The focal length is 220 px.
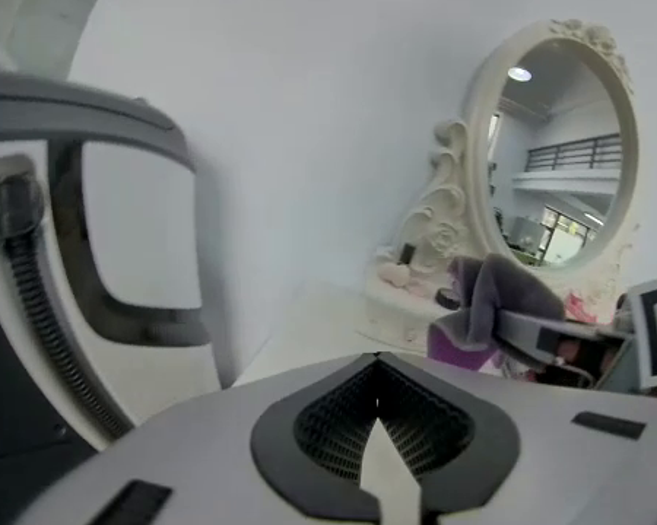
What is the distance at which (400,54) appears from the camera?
0.312m

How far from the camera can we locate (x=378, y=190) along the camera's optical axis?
43.6cm

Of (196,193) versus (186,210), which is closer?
(186,210)

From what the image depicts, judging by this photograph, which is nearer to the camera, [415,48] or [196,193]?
[415,48]

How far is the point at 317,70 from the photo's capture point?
36.9 cm

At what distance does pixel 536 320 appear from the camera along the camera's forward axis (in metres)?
0.127

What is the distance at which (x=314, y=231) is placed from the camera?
502 millimetres

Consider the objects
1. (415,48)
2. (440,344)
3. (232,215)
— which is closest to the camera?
(440,344)

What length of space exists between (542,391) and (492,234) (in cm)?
40.5

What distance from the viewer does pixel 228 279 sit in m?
0.604

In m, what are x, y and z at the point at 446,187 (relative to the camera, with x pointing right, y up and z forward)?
(0.216, 0.142, 0.357)

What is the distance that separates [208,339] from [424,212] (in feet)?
1.759

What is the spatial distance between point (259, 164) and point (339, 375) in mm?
506

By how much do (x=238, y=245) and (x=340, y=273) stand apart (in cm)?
27.1

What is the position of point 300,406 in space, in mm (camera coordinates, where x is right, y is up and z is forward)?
(-11, -47, 67)

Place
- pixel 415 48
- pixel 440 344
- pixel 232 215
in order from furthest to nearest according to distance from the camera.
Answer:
1. pixel 232 215
2. pixel 415 48
3. pixel 440 344

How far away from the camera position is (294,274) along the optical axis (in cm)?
55.3

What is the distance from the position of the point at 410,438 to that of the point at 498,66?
563mm

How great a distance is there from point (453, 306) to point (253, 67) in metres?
0.654

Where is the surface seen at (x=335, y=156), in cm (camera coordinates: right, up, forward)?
(0.8, 22.2, 43.5)

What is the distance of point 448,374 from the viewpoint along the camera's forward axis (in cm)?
7.7

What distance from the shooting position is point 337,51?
343mm

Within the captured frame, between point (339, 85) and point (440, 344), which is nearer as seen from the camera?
point (440, 344)
